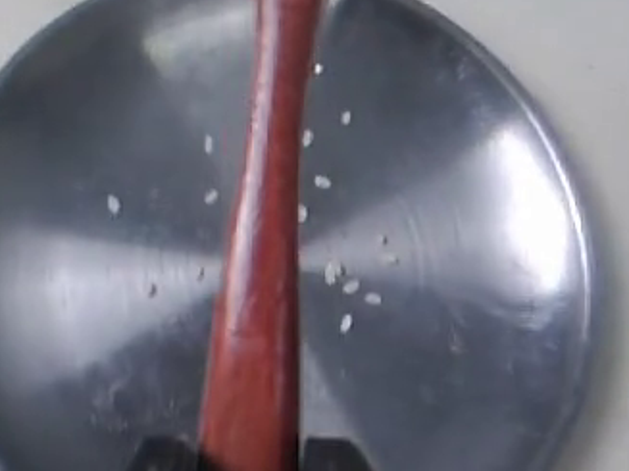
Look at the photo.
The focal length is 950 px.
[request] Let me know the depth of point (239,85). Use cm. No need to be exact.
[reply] 30
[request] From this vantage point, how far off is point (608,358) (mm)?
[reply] 302
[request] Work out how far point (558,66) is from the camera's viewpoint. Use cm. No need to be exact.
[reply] 34
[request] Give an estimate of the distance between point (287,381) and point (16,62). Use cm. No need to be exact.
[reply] 21
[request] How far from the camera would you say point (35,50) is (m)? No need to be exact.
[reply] 0.29
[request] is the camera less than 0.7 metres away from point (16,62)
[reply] yep
